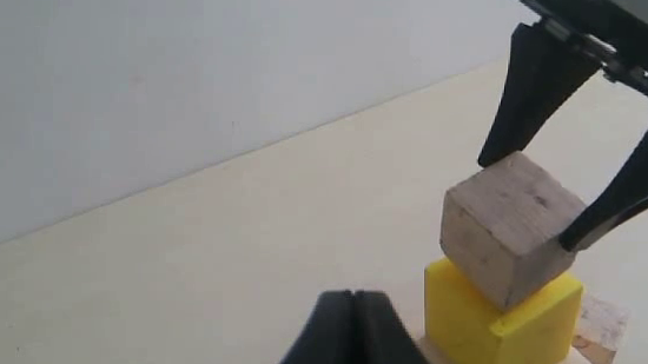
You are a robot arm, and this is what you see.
Tell me if the wooden cube at <504, 217> would slide into a 100 mm opening without touching the sides. (Y/N)
Y

How far off is the wooden cube at <504, 217> from whoever took this picture? I need it in mm. No need to be exact. Tell me briefly.
285 mm from the camera.

Please compare the yellow cube at <497, 348> and the small cube at <599, 330> and say which is nearer to the camera. Tell me briefly.
The yellow cube, by the look of it.

